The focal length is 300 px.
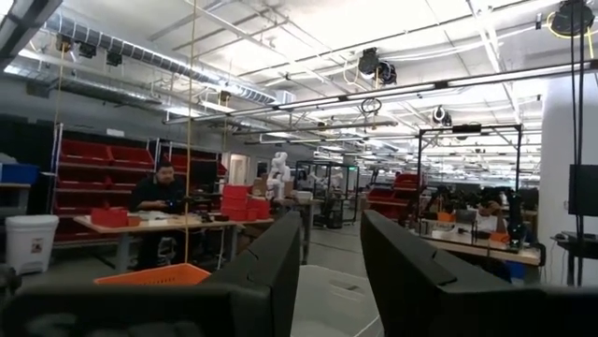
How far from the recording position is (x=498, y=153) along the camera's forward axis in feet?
13.698

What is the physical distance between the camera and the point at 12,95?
3704mm

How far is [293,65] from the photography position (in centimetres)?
409.6

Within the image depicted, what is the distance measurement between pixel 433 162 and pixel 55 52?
5.039 m

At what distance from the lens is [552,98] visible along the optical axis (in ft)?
11.132

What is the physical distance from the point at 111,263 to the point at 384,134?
4.062 metres

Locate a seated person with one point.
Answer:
(161, 191)

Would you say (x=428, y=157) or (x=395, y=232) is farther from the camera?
(x=428, y=157)

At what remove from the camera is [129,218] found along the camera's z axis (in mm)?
2276

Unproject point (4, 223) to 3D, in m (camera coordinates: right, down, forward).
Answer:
(-2.852, 0.514, 2.886)

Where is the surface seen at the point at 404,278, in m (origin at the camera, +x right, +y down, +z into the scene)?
(0.025, 0.026, 0.071)

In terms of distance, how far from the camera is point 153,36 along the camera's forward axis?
3492mm

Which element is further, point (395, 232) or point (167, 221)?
point (167, 221)

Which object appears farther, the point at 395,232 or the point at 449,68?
the point at 449,68

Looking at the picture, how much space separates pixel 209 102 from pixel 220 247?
2.513 metres

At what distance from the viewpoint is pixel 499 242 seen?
2.154 m

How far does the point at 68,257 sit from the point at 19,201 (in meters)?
0.802

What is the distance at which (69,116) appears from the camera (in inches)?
159.60
